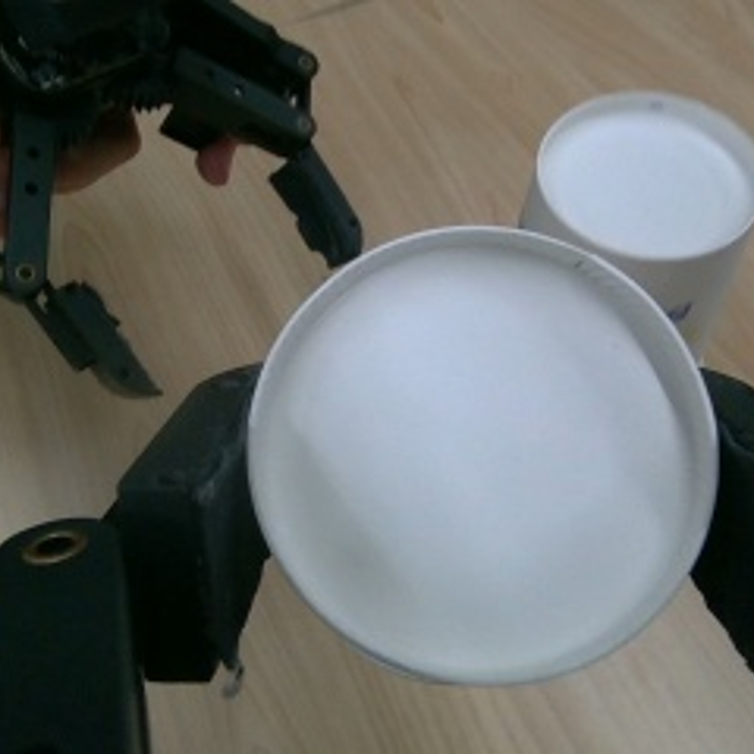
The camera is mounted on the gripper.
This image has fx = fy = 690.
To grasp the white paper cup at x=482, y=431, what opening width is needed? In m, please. 0.054m.
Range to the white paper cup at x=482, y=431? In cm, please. 8.2cm.
